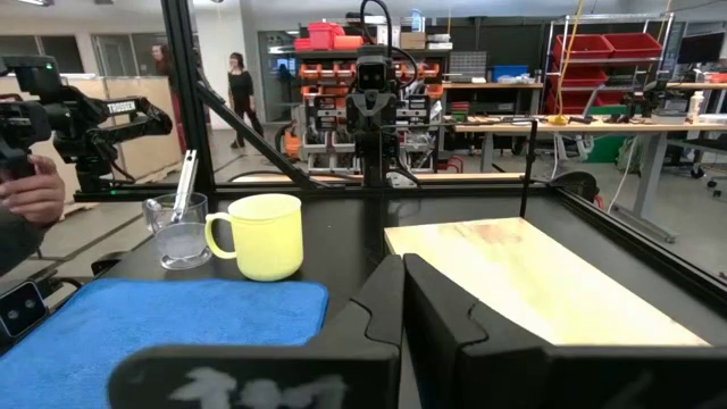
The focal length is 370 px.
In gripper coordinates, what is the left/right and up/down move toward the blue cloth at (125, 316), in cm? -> 26.7cm left; 19.2cm down.
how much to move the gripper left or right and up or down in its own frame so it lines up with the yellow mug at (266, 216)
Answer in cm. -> 13.4cm left; 11.8cm down.
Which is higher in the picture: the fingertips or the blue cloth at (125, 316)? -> The fingertips.
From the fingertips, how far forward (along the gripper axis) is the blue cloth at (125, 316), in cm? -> About 22.3cm.
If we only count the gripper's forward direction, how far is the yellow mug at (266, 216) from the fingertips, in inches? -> About 12.8in.
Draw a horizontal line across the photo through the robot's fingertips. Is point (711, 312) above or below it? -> Below.
